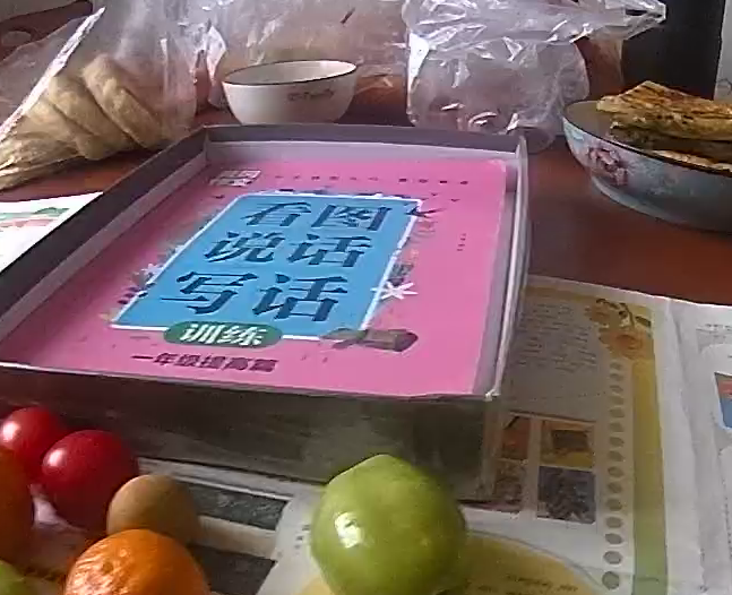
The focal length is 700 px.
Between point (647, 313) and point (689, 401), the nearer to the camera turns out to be point (689, 401).
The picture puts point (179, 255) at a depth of 36 centimeters.
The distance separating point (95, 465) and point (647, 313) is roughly 26 centimeters.
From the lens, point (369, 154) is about 48 centimeters away.
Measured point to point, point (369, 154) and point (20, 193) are 30 centimeters apart.
